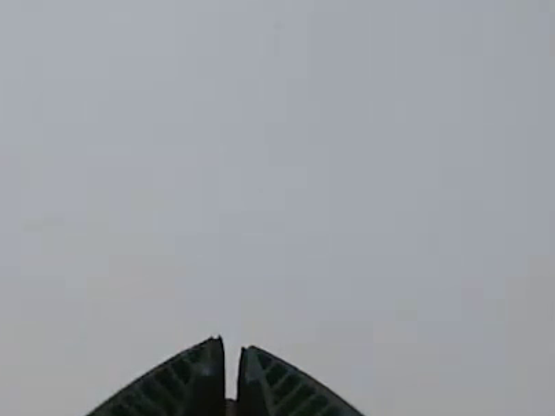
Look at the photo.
Could you work out the distance between the spot at pixel [446, 354] and the spot at pixel [14, 19] (cm)? Answer: ~38.9 cm
Measure the straight-line distance from the spot at pixel [105, 240] to the spot at pixel [367, 186]. Give it in cm. Answer: ~18.8 cm
closest to cam between the spot at pixel [105, 240] and the spot at pixel [389, 325]? Answer: The spot at pixel [389, 325]
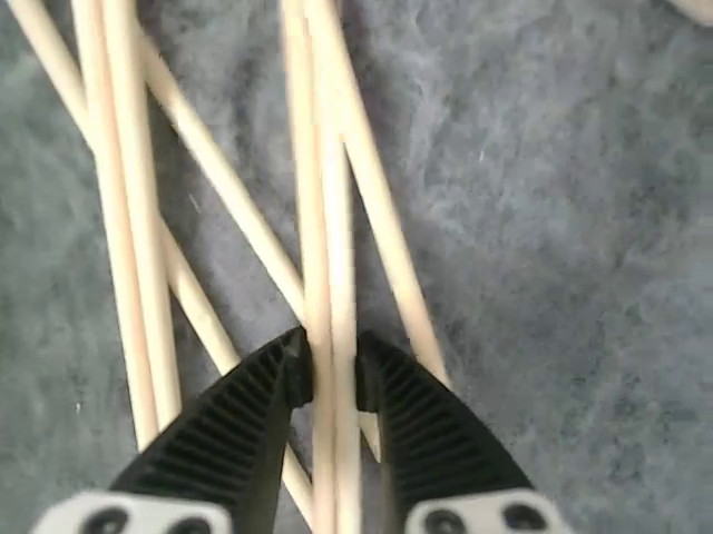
Could you work out the distance between the spot at pixel [643, 344] and the wooden chopsticks at [321, 200] (cm)? Answer: ~8.6 cm
Measure the straight-line distance from the spot at pixel [262, 175] to the spot at pixel [107, 125]. Give it in cm. Answer: ~3.2 cm
closest to cam between the spot at pixel [643, 344] and the spot at pixel [107, 125]? Answer: The spot at pixel [107, 125]
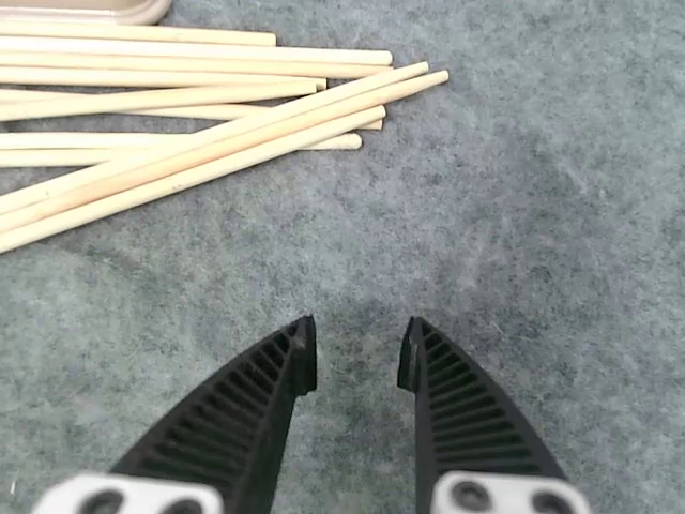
Could you work out the distance between the spot at pixel [440, 274] and the worktop at [535, 214] (cm)? Answer: ~4.2 cm
Measure the straight-line distance from the spot at pixel [118, 107] to the spot at pixel [484, 490]. Give it in cm. Answer: ~16.0 cm
